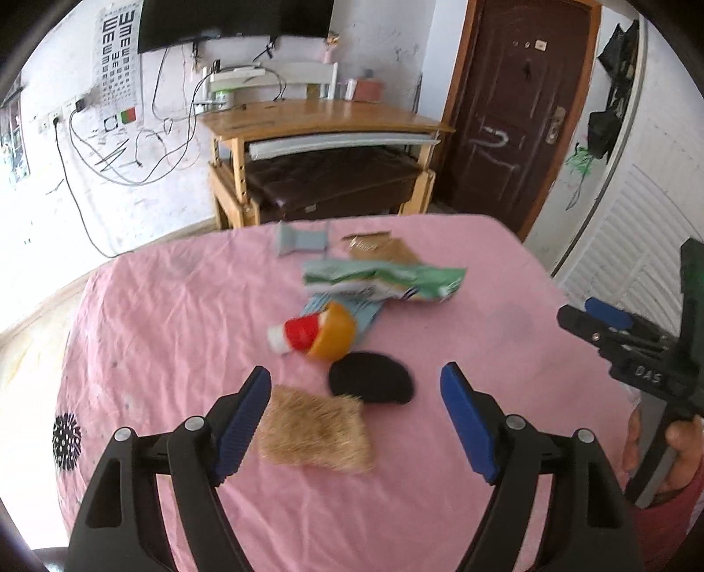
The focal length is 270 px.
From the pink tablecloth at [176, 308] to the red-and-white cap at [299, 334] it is 11.7 cm.
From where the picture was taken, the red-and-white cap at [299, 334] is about 17.5 cm away.
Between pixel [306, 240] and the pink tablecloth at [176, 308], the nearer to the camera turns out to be the pink tablecloth at [176, 308].
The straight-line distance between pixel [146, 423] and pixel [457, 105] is 210.3 cm.
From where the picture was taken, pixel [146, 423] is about 12.9 cm away.
